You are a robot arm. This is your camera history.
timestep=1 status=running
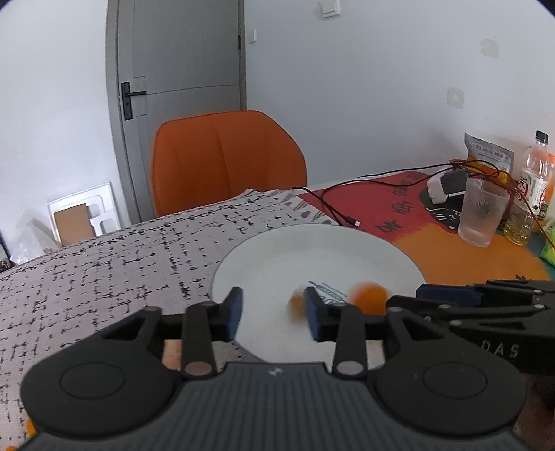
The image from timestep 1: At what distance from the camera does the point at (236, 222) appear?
0.394 meters.

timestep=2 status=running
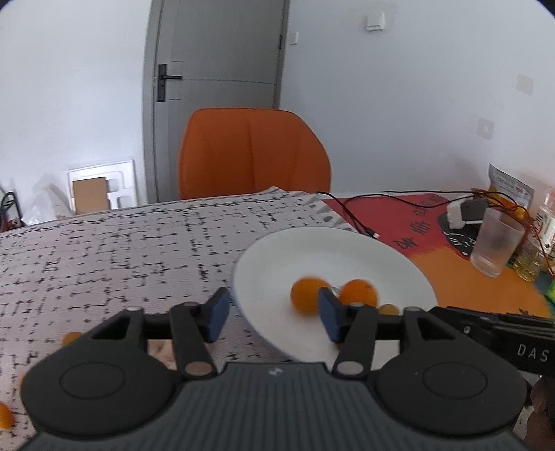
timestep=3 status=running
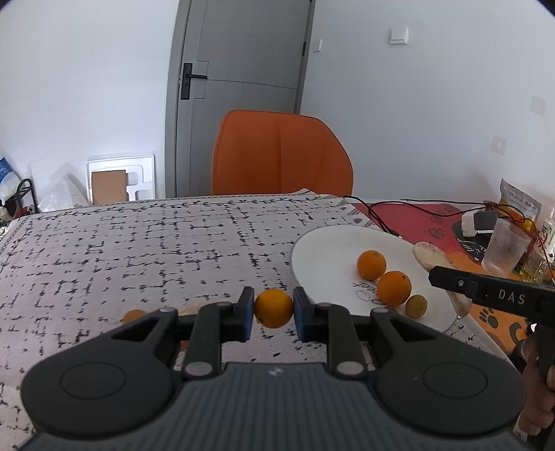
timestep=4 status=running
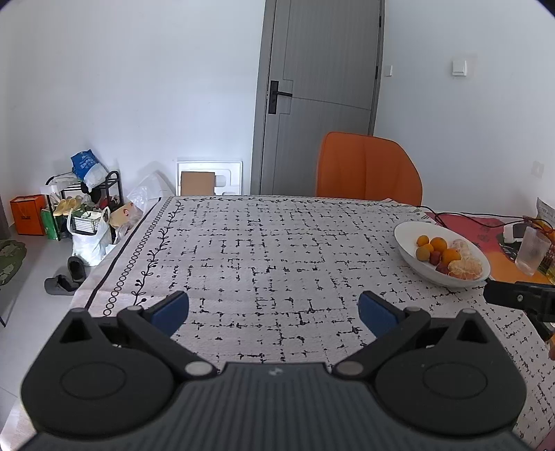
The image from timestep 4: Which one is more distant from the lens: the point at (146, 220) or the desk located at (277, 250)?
The point at (146, 220).

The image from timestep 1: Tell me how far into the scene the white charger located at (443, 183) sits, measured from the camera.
0.461 meters.

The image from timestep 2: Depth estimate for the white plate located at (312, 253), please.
0.305 meters.

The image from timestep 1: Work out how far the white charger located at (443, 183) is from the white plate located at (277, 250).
0.413 meters.

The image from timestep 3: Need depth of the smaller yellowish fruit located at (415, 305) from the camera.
0.242 meters.

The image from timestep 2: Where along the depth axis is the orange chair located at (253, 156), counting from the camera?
0.748 meters.

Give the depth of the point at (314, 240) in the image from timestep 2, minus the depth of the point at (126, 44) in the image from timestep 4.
-0.897 meters.

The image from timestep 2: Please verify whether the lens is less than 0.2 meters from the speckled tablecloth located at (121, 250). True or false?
False.

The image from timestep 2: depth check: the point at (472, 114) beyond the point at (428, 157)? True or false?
False.

